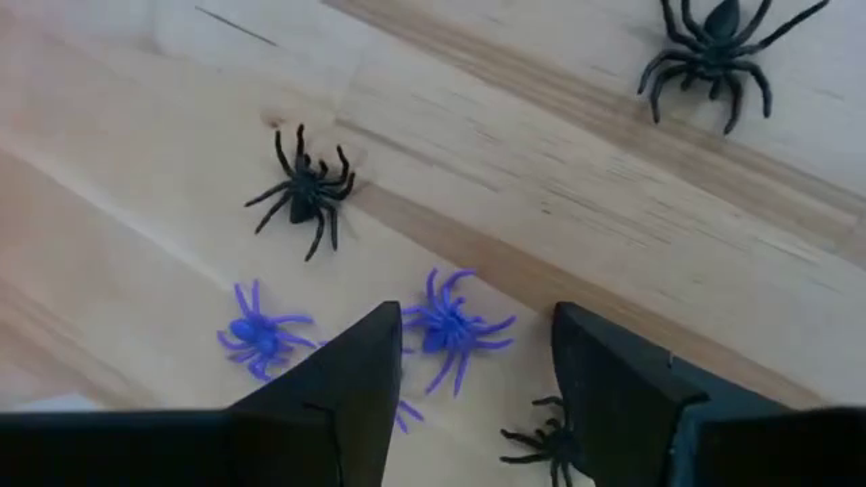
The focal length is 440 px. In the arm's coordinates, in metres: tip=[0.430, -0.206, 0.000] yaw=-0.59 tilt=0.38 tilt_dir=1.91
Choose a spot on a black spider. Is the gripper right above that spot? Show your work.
Black spider: at (711, 62)
Going straight down, the gripper lands at: (487, 314)
Error right in the picture ≈ 0.046 m
Error up in the picture ≈ 0.059 m
Picture right, in the arm's axes = (cos(yaw), sin(yaw)) = (cos(-0.59), sin(-0.59)) = (0.831, -0.556)
Picture up, in the arm's axes = (-sin(yaw), cos(yaw)) = (0.556, 0.831)
Move = error right × picture right + error up × picture up = 0.046 × (0.831, -0.556) + 0.059 × (0.556, 0.831) = (0.071, 0.023) m
New position = tip + move = (0.430, -0.206) + (0.071, 0.023) = (0.501, -0.183) m
Length of the move = √(0.071² + 0.023²) = 0.075 m
Lined up (within 0.02 m)? 0.075 ≥ 0.02, so no
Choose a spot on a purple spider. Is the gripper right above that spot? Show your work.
Purple spider: at (265, 340)
Going straight down, the gripper lands at: (487, 314)
Error right in the picture ≈ -0.066 m
Error up in the picture ≈ -0.013 m
Picture right, in the arm's axes = (cos(yaw), sin(yaw)) = (cos(-0.59), sin(-0.59)) = (0.831, -0.556)
Picture up, in the arm's axes = (-sin(yaw), cos(yaw)) = (0.556, 0.831)
Move = error right × picture right + error up × picture up = -0.066 × (0.831, -0.556) + (-0.013) × (0.556, 0.831) = (-0.062, 0.026) m
New position = tip + move = (0.430, -0.206) + (-0.062, 0.026) = (0.368, -0.180) m
Length of the move = √((-0.062)² + 0.026²) = 0.067 m
Lined up (within 0.02 m)? 0.067 ≥ 0.02, so no
